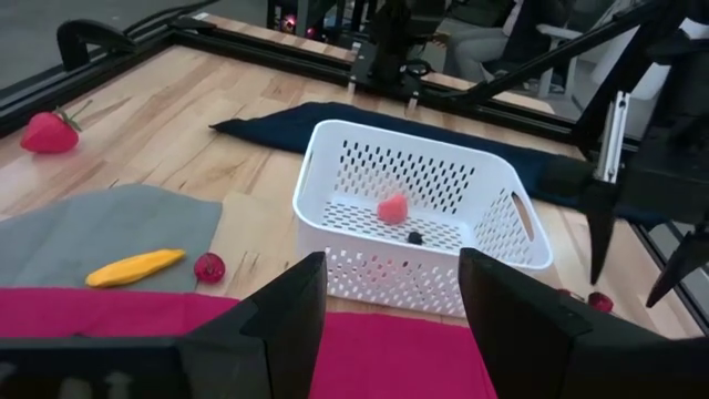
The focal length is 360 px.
| the grey cloth at (100, 232) lateral displacement from the fingertips (inches; count right as positive) | -9 |
| fingertip approach distance the grey cloth at (100, 232) (inches) | 6 |
